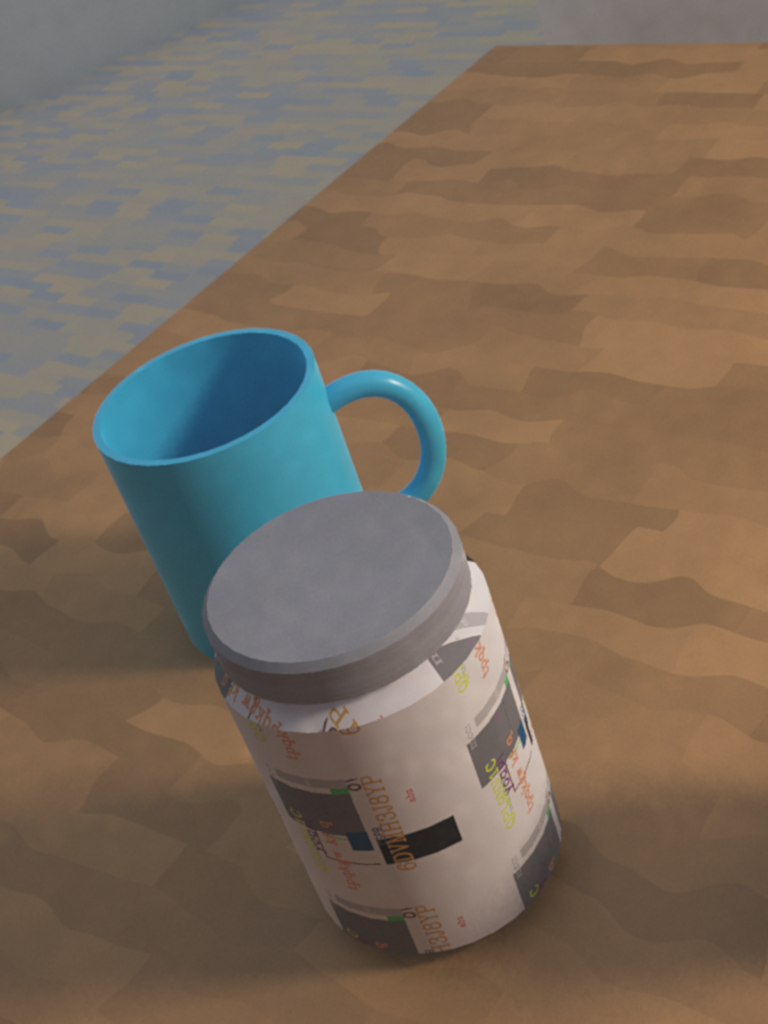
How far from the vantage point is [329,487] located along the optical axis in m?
0.541

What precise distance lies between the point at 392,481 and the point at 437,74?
8.577 feet

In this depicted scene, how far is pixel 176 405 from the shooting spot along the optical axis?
0.584 meters

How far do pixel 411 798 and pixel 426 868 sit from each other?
28 millimetres

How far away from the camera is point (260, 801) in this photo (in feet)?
1.672

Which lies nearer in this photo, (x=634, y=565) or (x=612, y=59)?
(x=634, y=565)

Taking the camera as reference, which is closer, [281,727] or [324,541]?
[281,727]

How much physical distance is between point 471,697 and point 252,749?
0.063 m

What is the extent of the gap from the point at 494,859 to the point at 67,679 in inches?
9.25

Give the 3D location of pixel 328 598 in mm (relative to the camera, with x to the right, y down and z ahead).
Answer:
(-14, 23, 390)

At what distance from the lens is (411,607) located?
14.86 inches

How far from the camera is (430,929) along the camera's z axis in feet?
1.402

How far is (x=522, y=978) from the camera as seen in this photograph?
0.426m

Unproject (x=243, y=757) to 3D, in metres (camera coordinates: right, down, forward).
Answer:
(-0.050, 0.087, 0.529)

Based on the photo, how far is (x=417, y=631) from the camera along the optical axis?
0.375m

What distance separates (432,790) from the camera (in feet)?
1.301

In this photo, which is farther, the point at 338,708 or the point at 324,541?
the point at 324,541

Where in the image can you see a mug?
[246,470]
